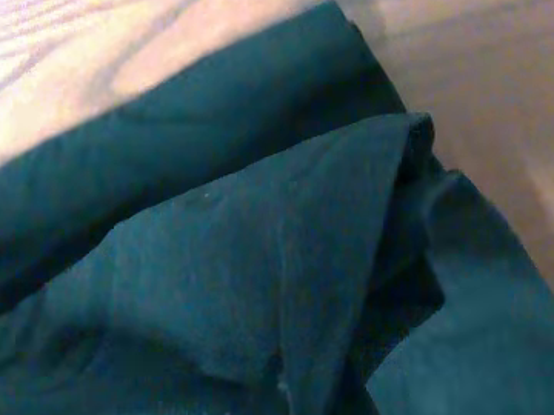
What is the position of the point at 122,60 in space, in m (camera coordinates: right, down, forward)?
(-0.087, -0.083, 0.289)

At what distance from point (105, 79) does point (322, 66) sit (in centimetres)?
13.2

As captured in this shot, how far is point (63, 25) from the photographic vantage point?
308mm

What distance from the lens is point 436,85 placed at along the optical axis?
0.726 feet

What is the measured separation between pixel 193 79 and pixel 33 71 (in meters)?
0.119

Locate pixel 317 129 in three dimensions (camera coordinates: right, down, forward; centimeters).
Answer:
(2.0, -3.6, 23.4)

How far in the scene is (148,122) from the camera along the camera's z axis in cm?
26.5

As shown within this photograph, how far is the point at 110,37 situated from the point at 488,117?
0.701 feet

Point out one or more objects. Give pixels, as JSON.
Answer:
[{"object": "dark cloth", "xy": [203, 288]}]

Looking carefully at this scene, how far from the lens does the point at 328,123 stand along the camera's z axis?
23.3 cm

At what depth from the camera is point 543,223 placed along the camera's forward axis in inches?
7.83

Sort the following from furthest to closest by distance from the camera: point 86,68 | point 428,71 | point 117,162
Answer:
point 86,68, point 117,162, point 428,71

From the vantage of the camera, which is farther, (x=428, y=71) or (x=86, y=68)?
(x=86, y=68)

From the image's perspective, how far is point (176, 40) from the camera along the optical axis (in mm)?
276

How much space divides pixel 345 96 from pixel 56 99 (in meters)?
0.179

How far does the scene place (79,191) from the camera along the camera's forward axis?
273 mm

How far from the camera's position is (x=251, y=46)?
25.2 cm

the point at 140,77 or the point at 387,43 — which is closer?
the point at 387,43
